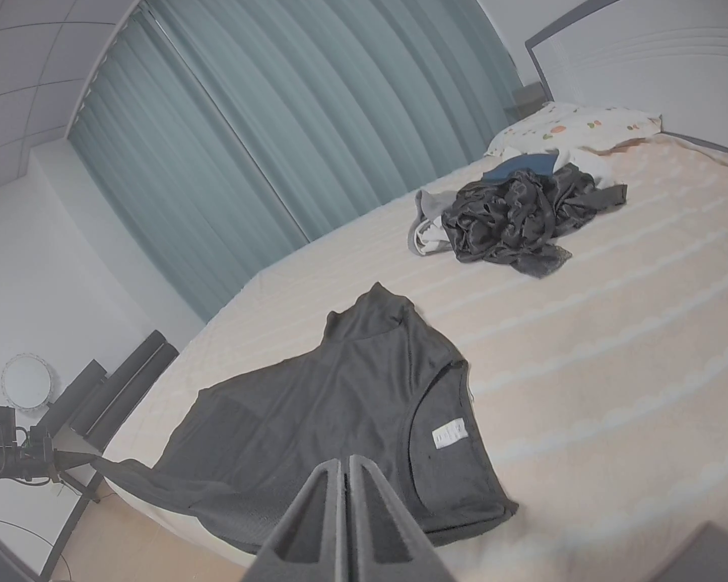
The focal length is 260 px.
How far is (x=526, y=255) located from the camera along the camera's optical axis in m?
0.356

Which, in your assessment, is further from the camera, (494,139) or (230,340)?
(494,139)

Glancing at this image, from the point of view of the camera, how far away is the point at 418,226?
1.883 feet

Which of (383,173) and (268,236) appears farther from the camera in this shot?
(268,236)

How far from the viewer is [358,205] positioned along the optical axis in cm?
173.4

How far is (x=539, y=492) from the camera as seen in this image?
0.445ft

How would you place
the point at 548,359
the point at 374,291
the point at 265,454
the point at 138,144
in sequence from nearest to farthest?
1. the point at 548,359
2. the point at 265,454
3. the point at 374,291
4. the point at 138,144

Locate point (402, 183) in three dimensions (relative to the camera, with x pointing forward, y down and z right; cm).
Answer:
(162.2, -68.7, 25.1)

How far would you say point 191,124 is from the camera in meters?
1.524

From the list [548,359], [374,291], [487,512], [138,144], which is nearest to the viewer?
[487,512]

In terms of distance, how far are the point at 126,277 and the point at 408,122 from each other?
2728 mm

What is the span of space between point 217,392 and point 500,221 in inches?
25.95

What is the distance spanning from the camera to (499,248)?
1.380 ft

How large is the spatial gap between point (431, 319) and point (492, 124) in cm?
164.2

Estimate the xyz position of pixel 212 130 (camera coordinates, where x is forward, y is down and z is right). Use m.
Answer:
(1.547, -1.184, -1.043)

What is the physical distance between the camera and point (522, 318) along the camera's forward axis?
0.291m

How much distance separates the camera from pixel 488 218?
16.31 inches

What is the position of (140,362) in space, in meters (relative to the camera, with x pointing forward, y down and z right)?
(1.794, 0.590, -2.016)

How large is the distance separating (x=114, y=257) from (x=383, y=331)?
2.869 metres

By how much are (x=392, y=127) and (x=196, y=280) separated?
214.4 cm

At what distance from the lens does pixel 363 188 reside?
1673 millimetres

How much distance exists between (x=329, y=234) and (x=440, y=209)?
102.4 cm

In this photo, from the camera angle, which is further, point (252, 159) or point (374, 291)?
point (252, 159)
